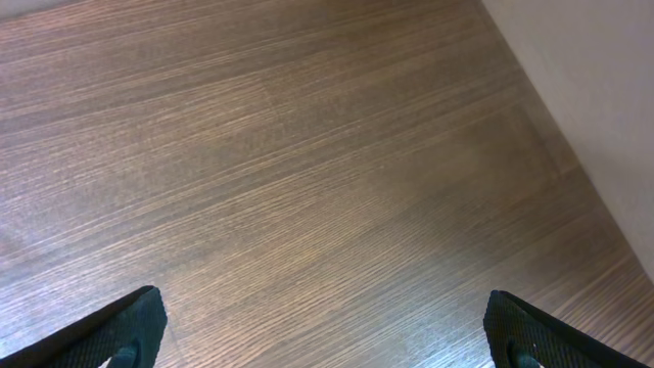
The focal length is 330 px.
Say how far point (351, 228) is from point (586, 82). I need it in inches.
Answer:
12.3
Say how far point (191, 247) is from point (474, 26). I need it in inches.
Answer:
16.9
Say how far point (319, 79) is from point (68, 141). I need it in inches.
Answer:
9.8
